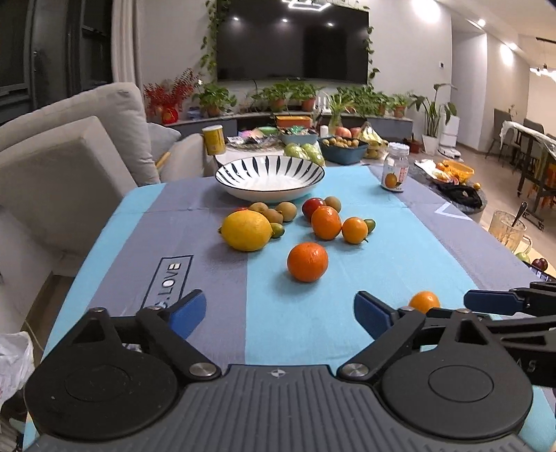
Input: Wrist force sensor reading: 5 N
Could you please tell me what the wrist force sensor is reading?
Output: The wrist force sensor is reading 5 N.
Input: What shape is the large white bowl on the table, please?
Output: The bowl is round and wide.
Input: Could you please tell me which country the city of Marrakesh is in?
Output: Marrakesh is in Morocco.
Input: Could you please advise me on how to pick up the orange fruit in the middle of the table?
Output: Gently, without squeezing it.
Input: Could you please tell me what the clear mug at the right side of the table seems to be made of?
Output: Clear glass, it seems.
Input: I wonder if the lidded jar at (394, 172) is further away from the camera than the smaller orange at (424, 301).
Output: Yes
